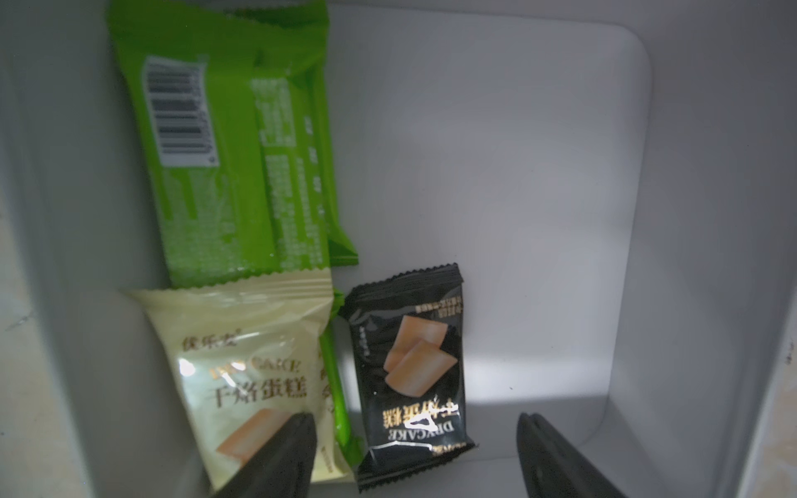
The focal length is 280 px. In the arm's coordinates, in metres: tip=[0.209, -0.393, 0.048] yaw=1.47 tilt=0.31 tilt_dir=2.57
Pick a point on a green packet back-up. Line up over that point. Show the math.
Green packet back-up: at (225, 76)
Spot straight below the gripper: (394, 368)
Offset right in the image: about -0.045 m
Offset up in the image: about 0.096 m
Image right, in the arm's axes = (cos(yaw), sin(yaw)) = (cos(1.47), sin(1.47)) = (0.101, 0.995)
Image up, in the arm's axes = (-sin(yaw), cos(yaw)) = (-0.995, 0.101)
Move = offset right * image right + offset up * image up = -0.045 * (0.101, 0.995) + 0.096 * (-0.995, 0.101) = (-0.100, -0.035) m
Goal = tip + move = (0.209, -0.393) + (-0.100, -0.035) = (0.109, -0.428) m
Distance to move = sqrt((-0.100)^2 + (-0.035)^2) = 0.106 m
Lined up before the move (within 0.02 m)? 0.106 >= 0.02, so no
